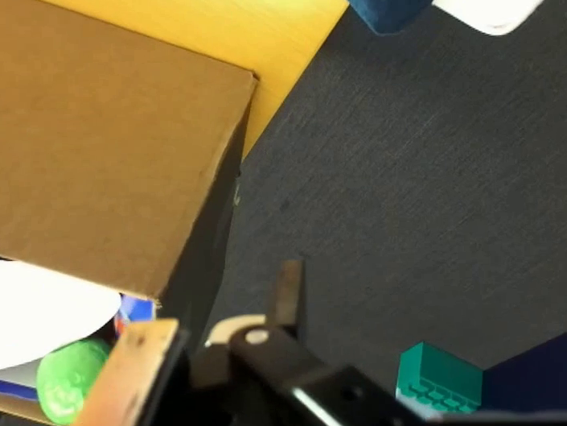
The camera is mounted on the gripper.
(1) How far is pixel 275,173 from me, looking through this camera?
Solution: approx. 178 cm
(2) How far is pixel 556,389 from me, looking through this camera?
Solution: approx. 194 cm
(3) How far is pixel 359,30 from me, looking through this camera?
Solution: approx. 135 cm
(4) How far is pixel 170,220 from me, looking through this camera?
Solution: approx. 46 cm
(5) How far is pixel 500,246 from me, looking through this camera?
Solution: approx. 175 cm
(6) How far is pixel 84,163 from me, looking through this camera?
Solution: approx. 48 cm
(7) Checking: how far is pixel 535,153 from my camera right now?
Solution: approx. 147 cm
